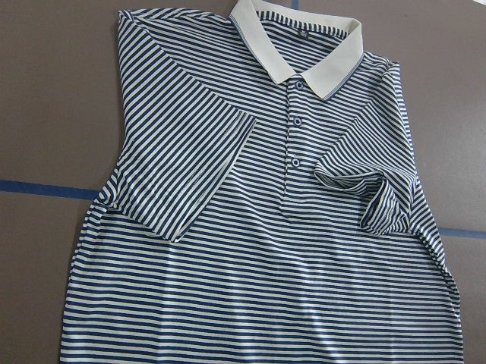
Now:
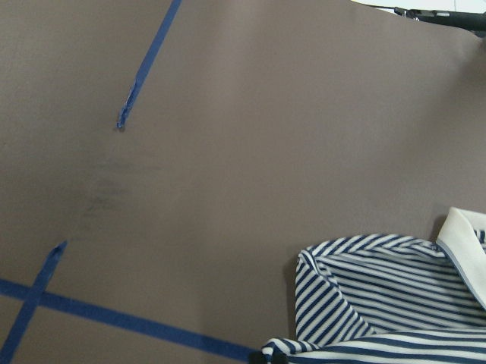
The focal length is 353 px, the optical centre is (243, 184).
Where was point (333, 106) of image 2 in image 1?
out of view
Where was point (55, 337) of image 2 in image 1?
out of view
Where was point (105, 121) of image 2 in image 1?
out of view
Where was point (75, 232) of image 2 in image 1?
out of view
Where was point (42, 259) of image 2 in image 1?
out of view
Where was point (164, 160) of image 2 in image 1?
out of view
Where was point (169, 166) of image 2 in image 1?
out of view
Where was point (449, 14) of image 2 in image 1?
out of view
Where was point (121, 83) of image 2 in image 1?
out of view
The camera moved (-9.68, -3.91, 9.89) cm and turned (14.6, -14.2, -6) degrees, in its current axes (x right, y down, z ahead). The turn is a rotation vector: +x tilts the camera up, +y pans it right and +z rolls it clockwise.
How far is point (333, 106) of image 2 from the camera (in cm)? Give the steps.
Match in image 1: out of view, so can't triangulate
Depth by eye ≈ 35.7 cm
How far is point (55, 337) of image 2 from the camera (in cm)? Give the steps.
Match in image 1: out of view, so can't triangulate
Depth by eye ≈ 24.1 cm
